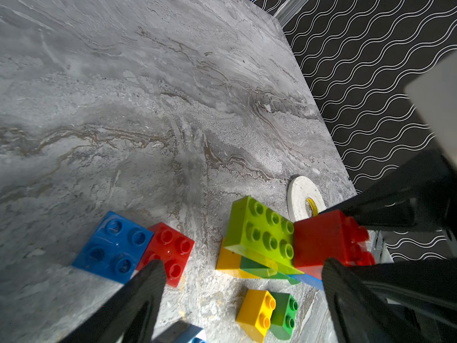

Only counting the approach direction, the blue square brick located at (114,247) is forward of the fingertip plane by 0.8 in.
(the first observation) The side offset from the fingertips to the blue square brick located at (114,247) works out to 3.2 in left.
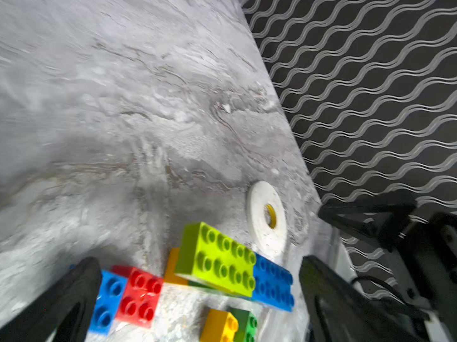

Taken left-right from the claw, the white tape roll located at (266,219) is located 4.6 in right.
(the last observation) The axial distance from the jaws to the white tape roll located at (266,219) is 9.0 in.
